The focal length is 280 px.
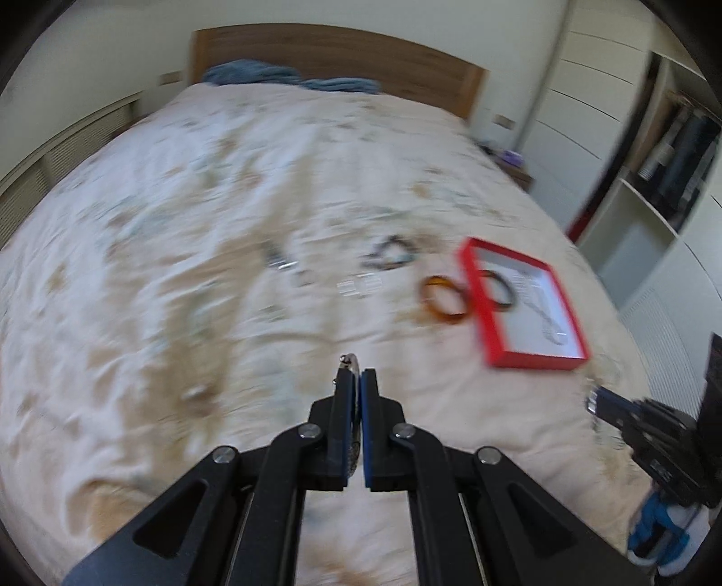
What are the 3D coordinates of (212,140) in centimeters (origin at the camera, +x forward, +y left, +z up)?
(56.7, 38.4, 43.3)

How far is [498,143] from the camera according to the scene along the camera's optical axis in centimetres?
168.5

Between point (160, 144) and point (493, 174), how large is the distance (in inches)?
44.49

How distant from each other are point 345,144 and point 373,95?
0.737 metres

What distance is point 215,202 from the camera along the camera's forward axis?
1.306ft

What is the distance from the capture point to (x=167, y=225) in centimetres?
32.8

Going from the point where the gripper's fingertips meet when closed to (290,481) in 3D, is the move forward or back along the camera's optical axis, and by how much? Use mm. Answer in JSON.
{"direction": "back", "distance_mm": 79}

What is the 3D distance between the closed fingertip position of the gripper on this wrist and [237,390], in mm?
162

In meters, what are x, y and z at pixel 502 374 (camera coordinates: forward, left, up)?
(0.305, -0.181, -0.088)

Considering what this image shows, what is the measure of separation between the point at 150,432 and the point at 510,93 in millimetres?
2376

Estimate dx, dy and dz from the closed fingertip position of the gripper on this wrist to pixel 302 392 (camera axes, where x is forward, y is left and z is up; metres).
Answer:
(0.114, 0.051, -0.048)

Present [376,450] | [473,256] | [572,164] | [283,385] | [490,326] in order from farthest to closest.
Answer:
[572,164], [473,256], [490,326], [283,385], [376,450]

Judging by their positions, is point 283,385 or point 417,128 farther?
point 417,128

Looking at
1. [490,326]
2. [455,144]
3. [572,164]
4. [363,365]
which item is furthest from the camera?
[572,164]

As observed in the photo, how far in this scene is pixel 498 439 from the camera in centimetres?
24.6

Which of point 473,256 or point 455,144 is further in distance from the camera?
point 455,144

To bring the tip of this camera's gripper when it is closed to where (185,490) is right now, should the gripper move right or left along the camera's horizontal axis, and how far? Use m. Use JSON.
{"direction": "left", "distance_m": 0.039}

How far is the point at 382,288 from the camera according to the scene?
0.353m

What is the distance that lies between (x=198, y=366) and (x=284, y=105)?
1100mm

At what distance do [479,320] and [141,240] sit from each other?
18.95 inches

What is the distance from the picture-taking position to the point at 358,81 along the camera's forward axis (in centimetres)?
106.7

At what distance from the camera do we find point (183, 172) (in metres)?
0.437

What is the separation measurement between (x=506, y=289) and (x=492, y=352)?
0.522ft

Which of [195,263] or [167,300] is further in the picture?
[195,263]

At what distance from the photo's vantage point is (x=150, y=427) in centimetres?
17.1

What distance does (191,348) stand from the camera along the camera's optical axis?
0.238 metres

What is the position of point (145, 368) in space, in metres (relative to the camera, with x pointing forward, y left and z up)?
(0.194, 0.194, -0.059)
